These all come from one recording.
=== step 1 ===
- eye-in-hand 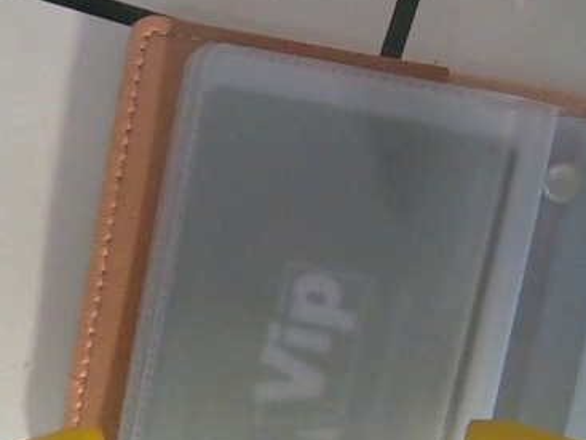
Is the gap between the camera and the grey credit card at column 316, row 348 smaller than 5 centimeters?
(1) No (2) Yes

(1)

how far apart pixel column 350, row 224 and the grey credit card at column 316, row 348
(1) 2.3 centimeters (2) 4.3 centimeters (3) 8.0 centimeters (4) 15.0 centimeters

(1)

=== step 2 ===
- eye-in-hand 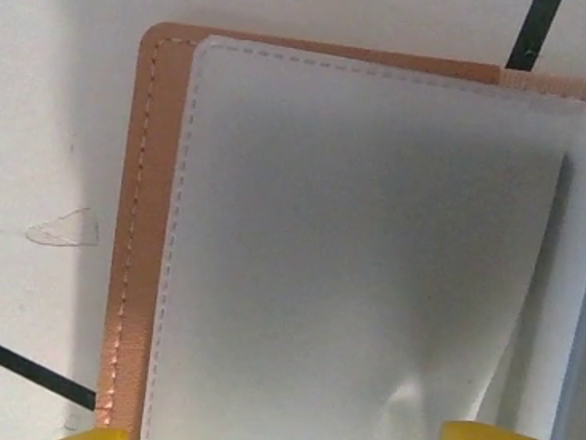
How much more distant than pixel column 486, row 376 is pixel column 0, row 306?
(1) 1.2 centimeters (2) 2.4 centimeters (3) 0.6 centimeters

(2)

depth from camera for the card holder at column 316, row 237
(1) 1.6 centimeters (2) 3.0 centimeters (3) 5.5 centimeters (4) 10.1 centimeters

(4)

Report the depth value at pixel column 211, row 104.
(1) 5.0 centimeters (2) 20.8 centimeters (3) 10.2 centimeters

(3)

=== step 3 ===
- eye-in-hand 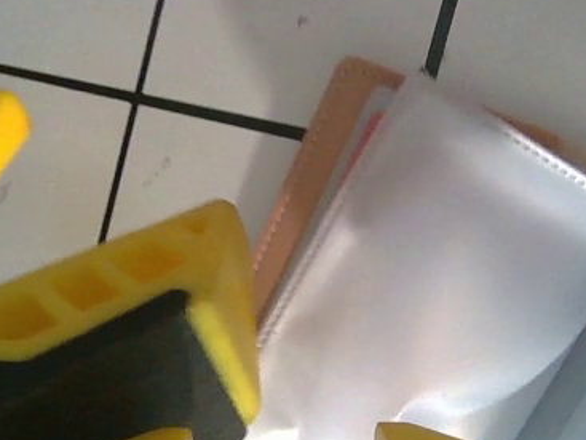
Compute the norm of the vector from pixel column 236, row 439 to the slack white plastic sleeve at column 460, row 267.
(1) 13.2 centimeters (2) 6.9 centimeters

(2)

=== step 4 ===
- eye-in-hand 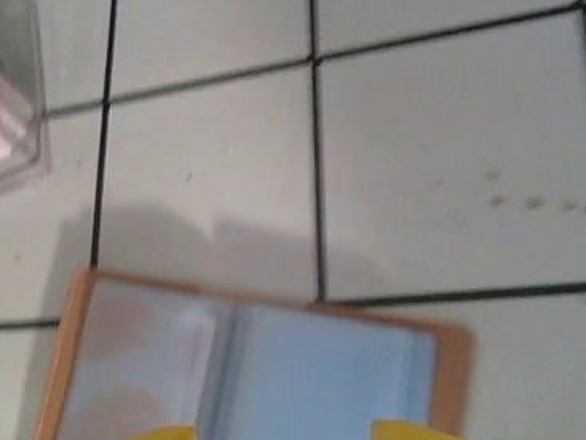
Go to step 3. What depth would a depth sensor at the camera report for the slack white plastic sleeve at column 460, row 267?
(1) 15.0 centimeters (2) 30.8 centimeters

(1)

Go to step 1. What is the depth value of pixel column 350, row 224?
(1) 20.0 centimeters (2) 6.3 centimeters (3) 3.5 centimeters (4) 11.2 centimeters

(4)

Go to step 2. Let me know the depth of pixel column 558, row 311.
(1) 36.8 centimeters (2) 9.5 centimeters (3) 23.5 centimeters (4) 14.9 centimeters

(2)

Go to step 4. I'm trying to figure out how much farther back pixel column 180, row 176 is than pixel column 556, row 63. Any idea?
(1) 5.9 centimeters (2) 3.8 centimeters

(2)

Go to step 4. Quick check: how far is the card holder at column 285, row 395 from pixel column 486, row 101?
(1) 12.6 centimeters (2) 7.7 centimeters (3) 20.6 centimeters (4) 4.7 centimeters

(1)

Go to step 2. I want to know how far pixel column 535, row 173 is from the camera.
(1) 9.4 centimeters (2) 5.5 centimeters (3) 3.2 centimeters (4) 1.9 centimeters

(1)

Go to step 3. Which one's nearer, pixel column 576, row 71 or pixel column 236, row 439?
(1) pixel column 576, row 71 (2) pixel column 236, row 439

(2)

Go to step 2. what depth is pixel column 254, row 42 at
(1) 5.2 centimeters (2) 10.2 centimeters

(2)

